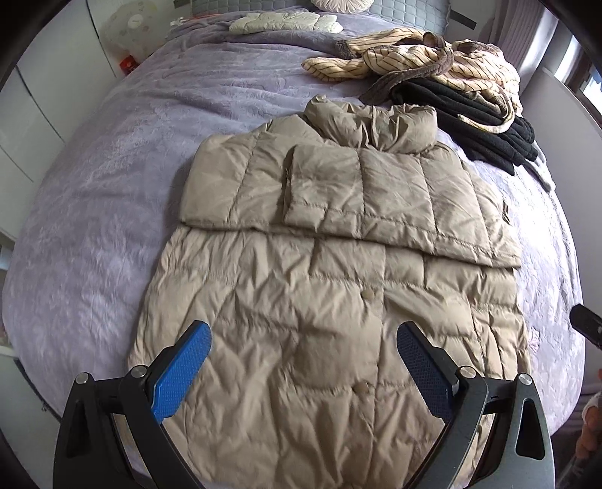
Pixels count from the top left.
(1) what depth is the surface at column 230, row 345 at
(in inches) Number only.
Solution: 8.8
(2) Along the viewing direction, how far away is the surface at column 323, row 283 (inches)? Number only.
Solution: 9.9
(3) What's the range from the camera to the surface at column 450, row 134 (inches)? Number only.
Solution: 15.3
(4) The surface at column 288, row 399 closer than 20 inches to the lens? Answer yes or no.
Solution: yes
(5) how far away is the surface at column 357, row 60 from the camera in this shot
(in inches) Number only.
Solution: 18.6
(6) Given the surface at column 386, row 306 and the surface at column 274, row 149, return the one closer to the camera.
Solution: surface at column 386, row 306
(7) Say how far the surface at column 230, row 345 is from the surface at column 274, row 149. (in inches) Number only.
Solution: 10.4
